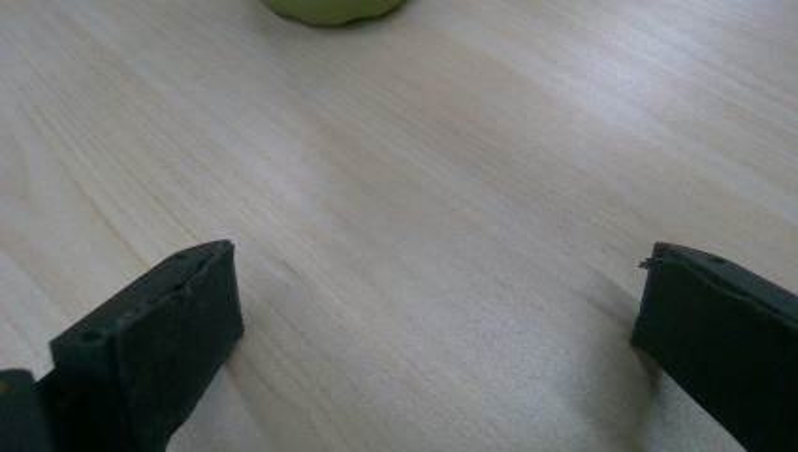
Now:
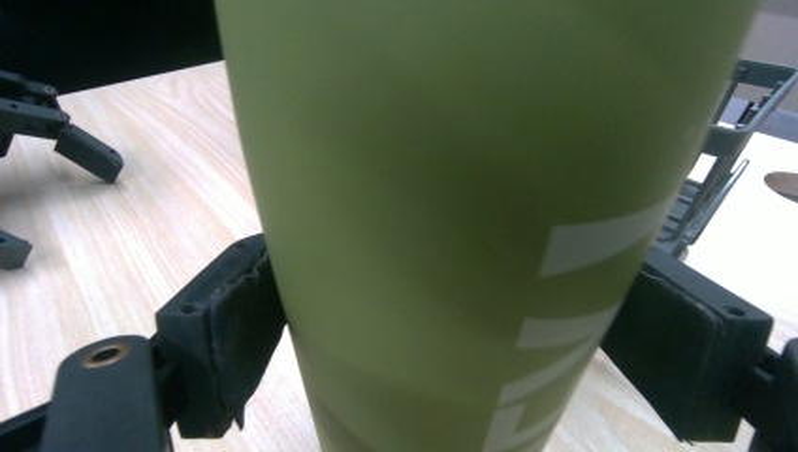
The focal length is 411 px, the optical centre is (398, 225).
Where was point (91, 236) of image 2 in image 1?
out of view
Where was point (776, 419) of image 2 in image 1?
out of view
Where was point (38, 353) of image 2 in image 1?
out of view
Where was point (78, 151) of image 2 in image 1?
out of view
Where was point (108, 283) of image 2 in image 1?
out of view
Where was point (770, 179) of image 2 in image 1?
out of view
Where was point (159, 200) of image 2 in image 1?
out of view
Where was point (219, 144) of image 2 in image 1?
out of view
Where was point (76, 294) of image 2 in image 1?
out of view
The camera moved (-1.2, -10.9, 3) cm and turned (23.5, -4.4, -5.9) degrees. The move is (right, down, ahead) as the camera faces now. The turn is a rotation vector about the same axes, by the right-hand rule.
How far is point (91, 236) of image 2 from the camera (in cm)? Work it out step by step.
Same point in image 1: out of view, so can't triangulate
Estimated depth ≈ 24.9 cm
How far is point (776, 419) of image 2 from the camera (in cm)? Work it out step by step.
Same point in image 1: out of view, so can't triangulate
Estimated depth ≈ 6.0 cm
